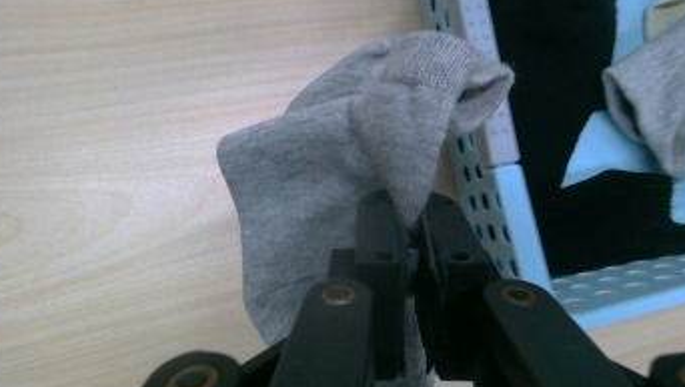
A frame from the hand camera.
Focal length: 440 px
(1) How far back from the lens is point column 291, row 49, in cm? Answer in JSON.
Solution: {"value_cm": 23.5}
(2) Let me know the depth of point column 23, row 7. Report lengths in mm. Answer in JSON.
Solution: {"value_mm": 218}
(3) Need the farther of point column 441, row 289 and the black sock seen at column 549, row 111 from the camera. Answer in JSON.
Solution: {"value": "black sock seen at column 549, row 111"}
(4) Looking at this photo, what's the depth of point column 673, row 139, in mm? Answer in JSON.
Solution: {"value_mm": 237}
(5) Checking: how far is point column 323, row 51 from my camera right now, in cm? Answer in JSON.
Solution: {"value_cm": 23.7}
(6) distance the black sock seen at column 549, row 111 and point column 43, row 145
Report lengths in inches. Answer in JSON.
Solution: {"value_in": 10.4}
